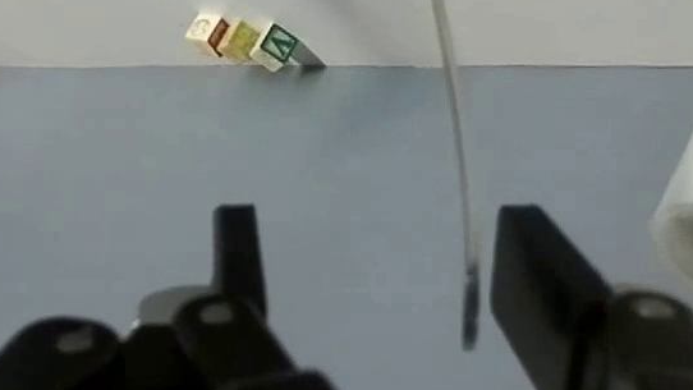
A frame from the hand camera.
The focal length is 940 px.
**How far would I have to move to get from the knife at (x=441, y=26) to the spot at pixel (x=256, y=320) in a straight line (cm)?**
61.8 cm

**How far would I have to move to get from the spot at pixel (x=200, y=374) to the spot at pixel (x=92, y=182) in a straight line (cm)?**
99.9 cm

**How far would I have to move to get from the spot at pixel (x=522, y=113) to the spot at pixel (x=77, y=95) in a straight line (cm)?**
69.4 cm

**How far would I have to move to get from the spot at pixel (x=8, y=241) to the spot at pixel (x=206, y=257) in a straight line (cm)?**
38.9 cm

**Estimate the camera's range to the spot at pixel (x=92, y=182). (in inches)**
42.2 in

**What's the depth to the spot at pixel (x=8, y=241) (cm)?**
112.8 cm

